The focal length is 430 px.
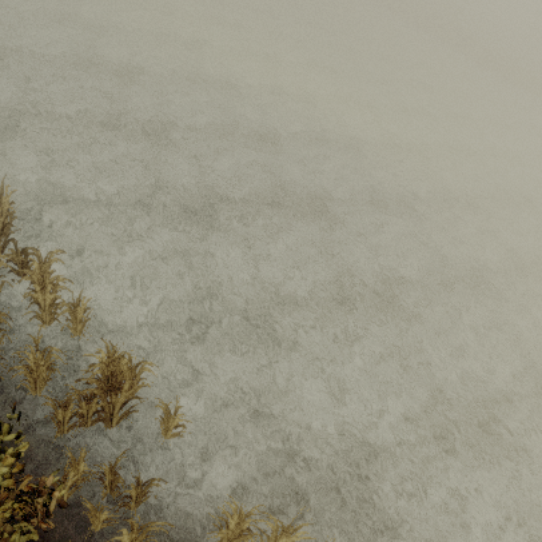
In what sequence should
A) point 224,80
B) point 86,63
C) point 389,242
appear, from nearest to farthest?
point 389,242
point 86,63
point 224,80

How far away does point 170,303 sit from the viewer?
11.6 m

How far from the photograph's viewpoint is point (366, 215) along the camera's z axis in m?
18.2

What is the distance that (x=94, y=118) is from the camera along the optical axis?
1737 cm

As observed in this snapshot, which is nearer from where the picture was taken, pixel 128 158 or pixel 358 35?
pixel 128 158

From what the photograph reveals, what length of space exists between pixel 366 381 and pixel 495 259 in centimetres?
1110

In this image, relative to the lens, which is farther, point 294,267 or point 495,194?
point 495,194

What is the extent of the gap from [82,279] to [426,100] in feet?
107

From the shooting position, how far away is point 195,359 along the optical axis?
10481mm

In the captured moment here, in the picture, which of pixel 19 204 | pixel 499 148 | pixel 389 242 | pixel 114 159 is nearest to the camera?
pixel 19 204

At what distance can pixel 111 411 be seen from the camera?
756 cm

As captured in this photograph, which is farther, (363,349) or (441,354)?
(441,354)

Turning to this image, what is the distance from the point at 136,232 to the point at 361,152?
45.8ft

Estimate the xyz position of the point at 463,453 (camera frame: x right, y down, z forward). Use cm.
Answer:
(512, 485, 1064)

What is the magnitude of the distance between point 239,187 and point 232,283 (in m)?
5.28

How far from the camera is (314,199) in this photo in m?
17.8

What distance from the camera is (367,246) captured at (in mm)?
16497

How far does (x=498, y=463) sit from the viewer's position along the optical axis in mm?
10701
